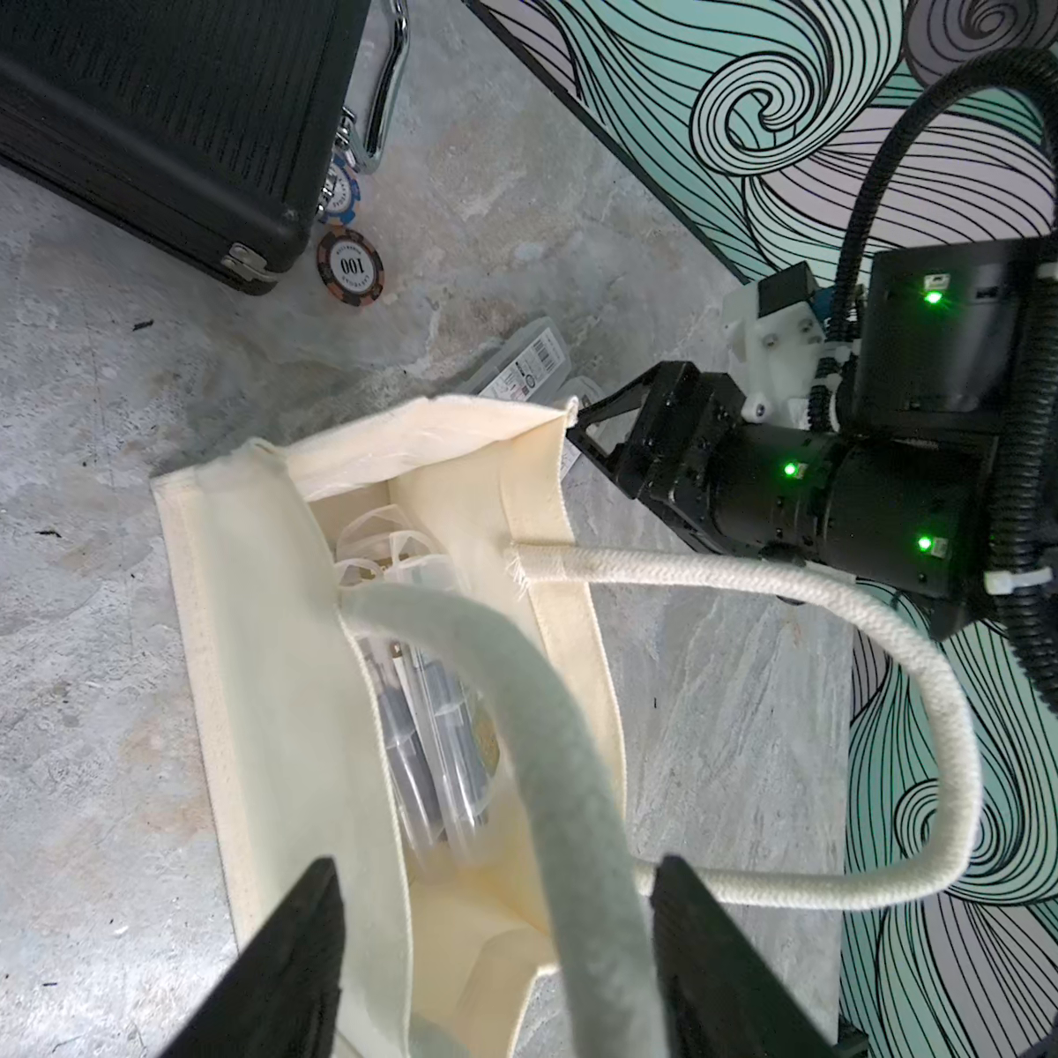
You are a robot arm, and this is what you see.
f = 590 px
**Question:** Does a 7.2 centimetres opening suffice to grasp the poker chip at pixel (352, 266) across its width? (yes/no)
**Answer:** Yes

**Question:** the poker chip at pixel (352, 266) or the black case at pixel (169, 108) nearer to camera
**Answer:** The black case

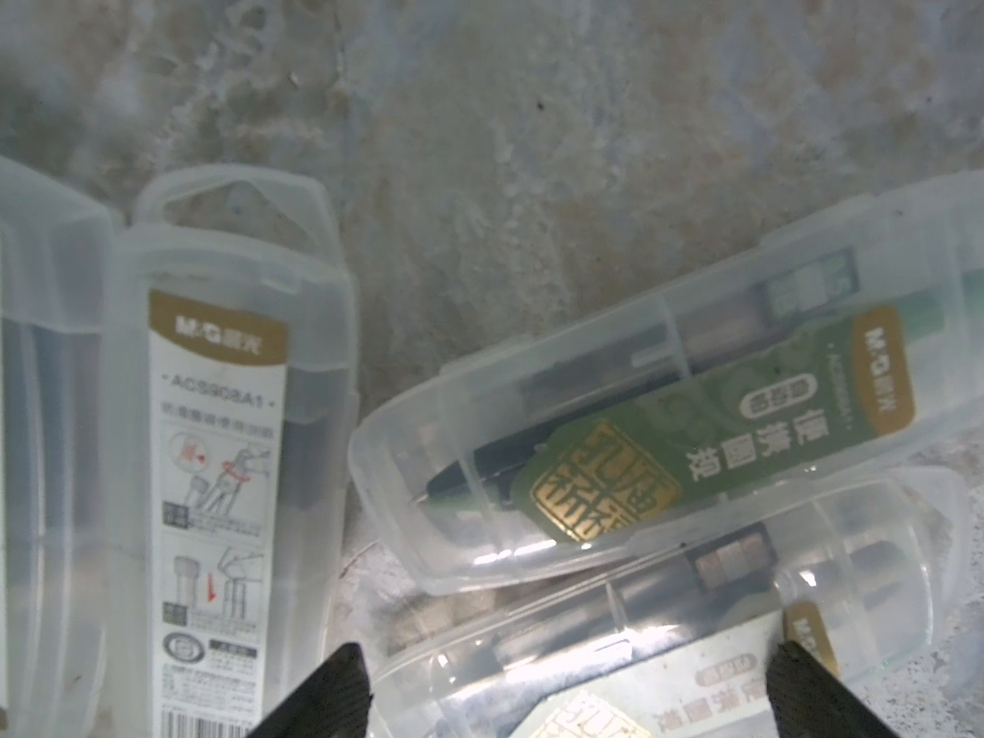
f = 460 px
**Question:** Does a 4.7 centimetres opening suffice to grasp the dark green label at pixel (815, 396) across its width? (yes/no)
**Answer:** Yes

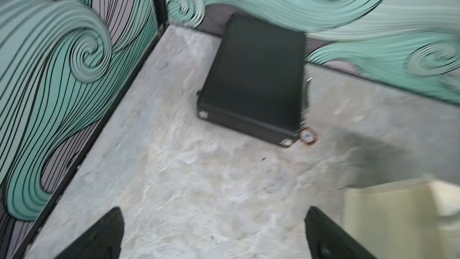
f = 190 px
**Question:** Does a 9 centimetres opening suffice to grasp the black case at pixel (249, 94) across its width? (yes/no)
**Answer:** No

